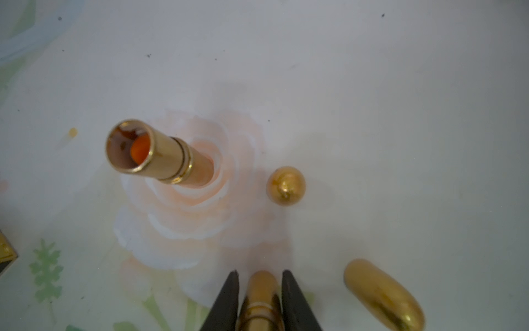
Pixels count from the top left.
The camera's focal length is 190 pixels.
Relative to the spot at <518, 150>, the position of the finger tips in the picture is lower.
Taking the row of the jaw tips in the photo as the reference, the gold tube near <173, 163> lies above it.
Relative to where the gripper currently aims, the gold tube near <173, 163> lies 3.3 cm to the left and 5.9 cm up.
